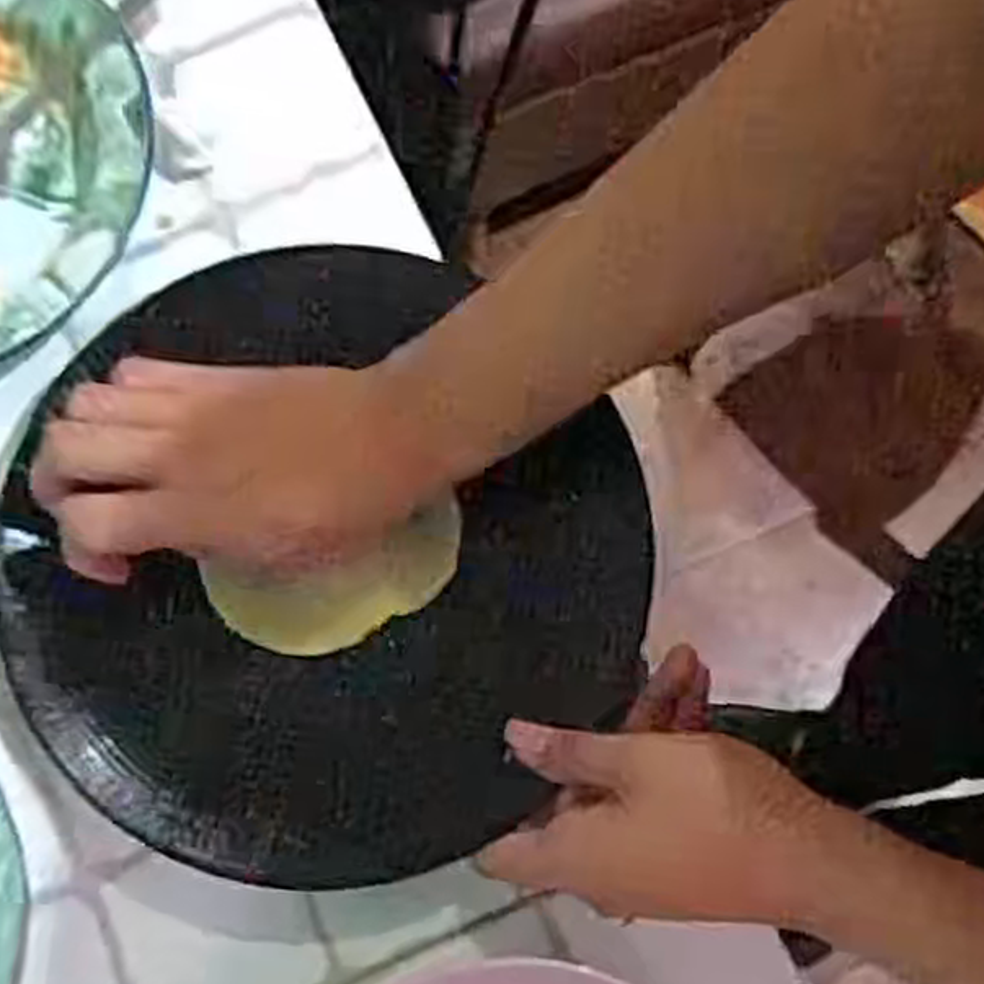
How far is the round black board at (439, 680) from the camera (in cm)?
52.1
